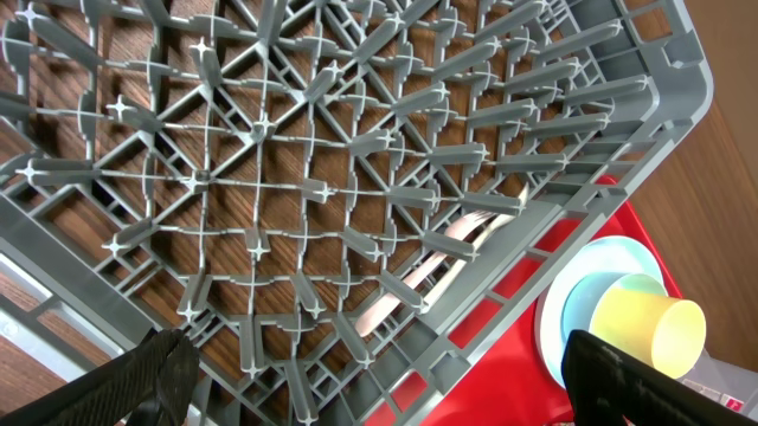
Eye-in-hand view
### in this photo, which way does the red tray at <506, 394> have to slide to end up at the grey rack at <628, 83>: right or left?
Right

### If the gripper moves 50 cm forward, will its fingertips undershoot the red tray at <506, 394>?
No

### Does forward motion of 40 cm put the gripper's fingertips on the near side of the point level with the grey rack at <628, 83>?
No

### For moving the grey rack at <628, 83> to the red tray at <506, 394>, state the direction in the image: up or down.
Down

